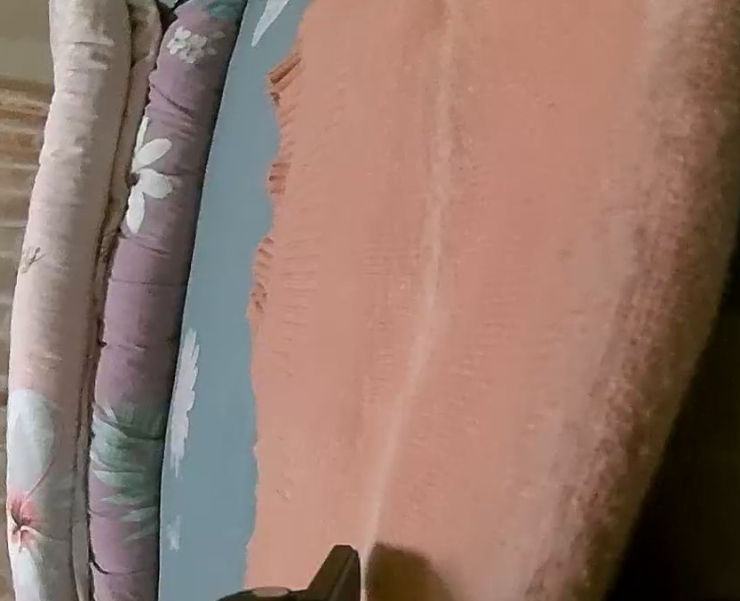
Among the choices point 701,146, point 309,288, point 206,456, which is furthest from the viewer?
point 206,456

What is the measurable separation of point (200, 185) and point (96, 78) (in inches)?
8.28

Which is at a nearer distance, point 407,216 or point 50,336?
point 407,216

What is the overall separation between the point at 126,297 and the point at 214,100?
262mm

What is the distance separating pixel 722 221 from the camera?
0.286 ft

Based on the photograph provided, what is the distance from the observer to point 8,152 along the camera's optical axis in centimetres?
207.1

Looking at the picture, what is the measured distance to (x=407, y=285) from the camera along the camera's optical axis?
18.1cm

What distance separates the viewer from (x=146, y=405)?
759 mm

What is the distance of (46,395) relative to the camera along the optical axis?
73.6 centimetres

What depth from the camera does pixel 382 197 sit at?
20.4cm

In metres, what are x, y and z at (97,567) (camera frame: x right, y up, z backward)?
(-0.359, -0.328, -0.749)

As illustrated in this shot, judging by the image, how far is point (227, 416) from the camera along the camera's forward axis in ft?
1.455

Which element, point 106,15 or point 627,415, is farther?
point 106,15

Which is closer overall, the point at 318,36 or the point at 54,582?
the point at 318,36

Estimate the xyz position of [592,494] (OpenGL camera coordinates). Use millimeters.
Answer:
(32, -27, -87)

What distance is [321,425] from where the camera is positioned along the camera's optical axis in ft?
0.735

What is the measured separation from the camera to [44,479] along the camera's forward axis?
729 millimetres

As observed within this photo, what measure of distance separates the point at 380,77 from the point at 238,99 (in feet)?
1.519

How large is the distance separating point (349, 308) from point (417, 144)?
59 millimetres

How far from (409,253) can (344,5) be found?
0.514 feet

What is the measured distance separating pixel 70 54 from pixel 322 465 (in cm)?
77.3

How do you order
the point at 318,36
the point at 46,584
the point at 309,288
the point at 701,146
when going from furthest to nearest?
1. the point at 46,584
2. the point at 318,36
3. the point at 309,288
4. the point at 701,146

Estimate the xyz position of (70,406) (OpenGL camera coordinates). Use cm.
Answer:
(-37.2, -11.8, -75.0)
